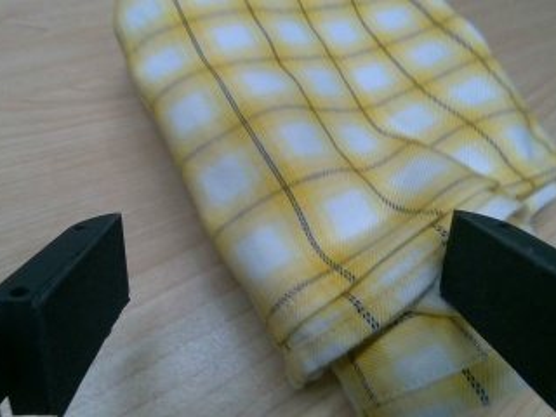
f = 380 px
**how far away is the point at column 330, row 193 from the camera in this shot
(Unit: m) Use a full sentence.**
Relative to the camera, the point at column 330, row 193 sits at a depth of 0.113 m.

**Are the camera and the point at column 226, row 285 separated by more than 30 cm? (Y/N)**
N.

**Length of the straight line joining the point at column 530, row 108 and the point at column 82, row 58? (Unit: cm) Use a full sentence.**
The distance separating the point at column 530, row 108 and the point at column 82, row 58 is roughly 24.1 cm.

